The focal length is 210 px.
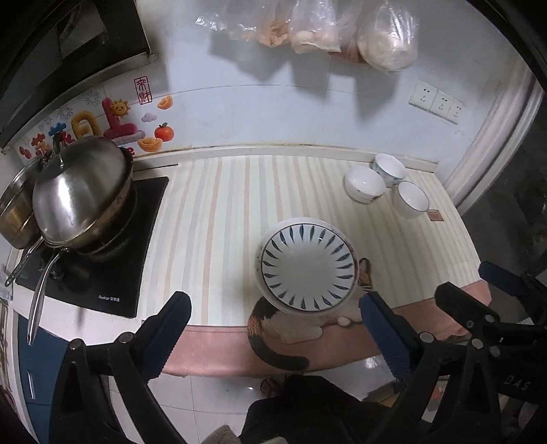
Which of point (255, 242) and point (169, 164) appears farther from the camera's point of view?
point (169, 164)

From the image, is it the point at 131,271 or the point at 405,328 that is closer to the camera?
the point at 405,328

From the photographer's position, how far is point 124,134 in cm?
44.8

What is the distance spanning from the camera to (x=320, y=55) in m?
0.341

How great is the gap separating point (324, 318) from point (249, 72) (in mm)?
547

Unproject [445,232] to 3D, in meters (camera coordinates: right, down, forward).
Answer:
(0.526, 0.006, 0.485)

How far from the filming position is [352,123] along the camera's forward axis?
0.510 m

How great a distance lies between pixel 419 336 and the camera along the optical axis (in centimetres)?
6.2

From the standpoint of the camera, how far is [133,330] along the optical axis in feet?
1.000

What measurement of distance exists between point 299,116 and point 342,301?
18.15 inches

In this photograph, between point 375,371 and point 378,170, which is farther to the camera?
point 375,371

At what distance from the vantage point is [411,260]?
432 millimetres

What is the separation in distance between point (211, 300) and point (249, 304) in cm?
7.2

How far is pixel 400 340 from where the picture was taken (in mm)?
65

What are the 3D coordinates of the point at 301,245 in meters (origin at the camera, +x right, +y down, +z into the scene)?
(0.055, 0.031, 0.428)

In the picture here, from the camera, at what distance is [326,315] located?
0.354 metres

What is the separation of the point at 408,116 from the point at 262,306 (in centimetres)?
65.6

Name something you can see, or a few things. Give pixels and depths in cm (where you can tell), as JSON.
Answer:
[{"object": "steel-lidded pan", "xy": [81, 198]}, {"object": "black hob", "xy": [102, 273], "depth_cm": 35.5}]
